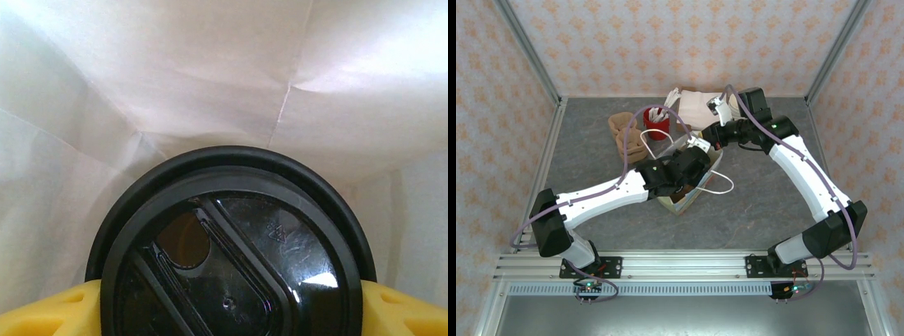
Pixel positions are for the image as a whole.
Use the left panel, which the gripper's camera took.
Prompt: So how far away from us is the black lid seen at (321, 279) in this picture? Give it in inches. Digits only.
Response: 3.3

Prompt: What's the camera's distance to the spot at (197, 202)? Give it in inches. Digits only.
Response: 3.3

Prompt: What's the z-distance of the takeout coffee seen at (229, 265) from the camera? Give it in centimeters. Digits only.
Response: 8.5

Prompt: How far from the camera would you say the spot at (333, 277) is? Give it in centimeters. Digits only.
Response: 8.3

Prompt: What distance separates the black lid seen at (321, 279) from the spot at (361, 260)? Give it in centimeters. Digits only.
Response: 1.7

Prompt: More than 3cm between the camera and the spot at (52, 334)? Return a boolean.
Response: true

